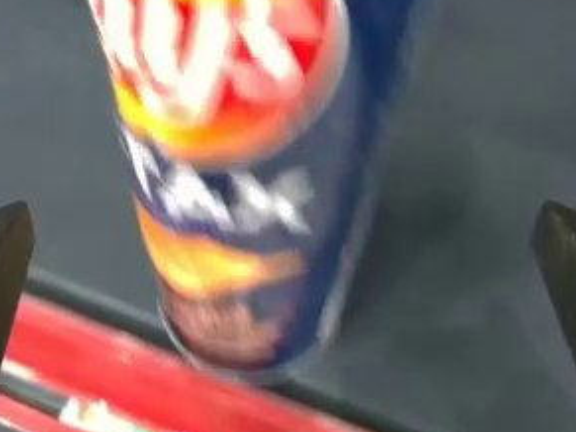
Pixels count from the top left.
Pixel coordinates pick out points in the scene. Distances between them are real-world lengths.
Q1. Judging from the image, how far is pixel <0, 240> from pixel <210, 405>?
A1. around 13.5 cm

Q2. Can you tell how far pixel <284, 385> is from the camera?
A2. around 22.6 cm

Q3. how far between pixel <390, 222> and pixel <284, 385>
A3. around 7.9 cm

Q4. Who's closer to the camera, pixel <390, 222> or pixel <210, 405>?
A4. pixel <210, 405>

